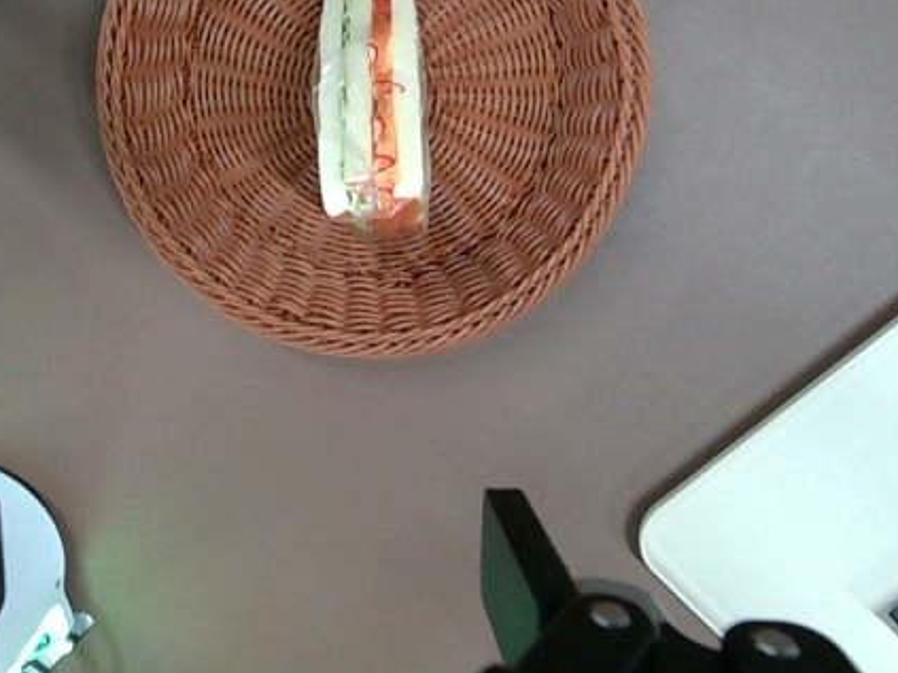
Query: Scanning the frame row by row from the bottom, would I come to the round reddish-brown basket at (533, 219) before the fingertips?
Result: no
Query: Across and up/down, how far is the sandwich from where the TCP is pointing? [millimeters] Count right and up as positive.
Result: (24, 78)
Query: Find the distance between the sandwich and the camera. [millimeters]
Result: 401
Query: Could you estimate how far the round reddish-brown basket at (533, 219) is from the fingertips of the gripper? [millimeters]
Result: 341
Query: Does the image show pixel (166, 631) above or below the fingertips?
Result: below
